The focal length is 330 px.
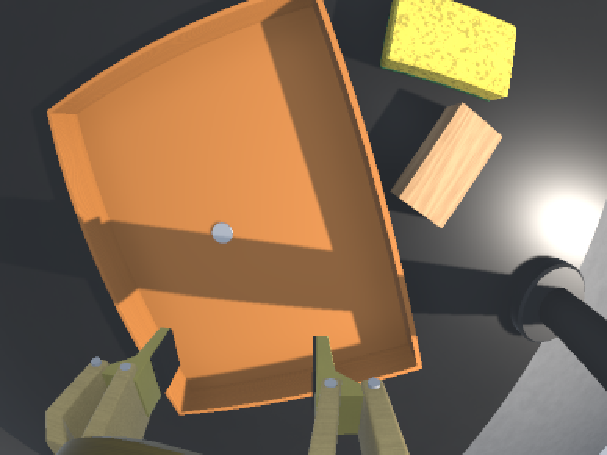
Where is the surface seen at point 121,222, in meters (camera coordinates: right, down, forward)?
(-0.172, -0.007, 0.284)

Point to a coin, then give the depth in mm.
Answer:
[222,232], 278 mm

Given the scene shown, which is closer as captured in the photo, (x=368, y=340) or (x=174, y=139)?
(x=174, y=139)

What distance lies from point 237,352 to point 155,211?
155mm

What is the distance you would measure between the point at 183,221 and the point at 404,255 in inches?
7.63

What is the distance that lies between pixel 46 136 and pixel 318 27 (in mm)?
289

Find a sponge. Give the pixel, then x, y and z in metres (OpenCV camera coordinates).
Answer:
(448,44), at (0.103, -0.135, 0.203)

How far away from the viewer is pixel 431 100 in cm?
24.6

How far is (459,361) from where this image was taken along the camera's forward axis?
30.2cm

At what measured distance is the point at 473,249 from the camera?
27.3cm

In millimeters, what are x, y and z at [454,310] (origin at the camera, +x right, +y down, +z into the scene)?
(143, 78, 288)

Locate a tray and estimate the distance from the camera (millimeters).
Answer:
(258,171), 266 millimeters

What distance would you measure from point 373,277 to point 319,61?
18.5cm

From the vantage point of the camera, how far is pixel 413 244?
10.84 inches

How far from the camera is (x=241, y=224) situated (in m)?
0.277

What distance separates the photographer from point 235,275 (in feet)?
0.948

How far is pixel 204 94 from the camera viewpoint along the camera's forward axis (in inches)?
9.97

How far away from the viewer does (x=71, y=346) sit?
332 millimetres

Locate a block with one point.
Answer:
[446,163]
